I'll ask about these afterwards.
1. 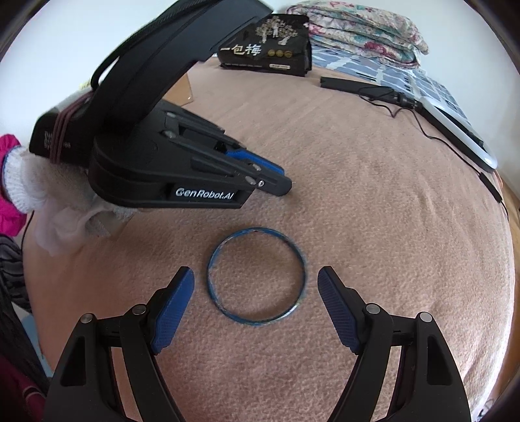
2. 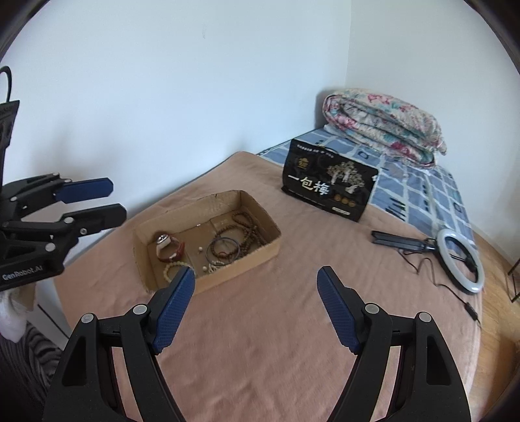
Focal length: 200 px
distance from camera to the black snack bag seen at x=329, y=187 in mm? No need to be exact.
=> around 468 mm
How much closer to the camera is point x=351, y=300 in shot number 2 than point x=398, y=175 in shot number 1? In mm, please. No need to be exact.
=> 94 mm
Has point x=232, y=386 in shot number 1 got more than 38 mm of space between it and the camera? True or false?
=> true
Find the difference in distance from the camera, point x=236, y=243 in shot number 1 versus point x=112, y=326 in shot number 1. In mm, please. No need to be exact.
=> around 85 mm
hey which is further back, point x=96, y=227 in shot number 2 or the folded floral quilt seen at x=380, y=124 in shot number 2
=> the folded floral quilt seen at x=380, y=124 in shot number 2
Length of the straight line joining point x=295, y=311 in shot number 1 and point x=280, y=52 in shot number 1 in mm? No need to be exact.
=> around 458 mm
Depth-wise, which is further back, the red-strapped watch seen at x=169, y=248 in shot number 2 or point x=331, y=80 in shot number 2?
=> point x=331, y=80 in shot number 2
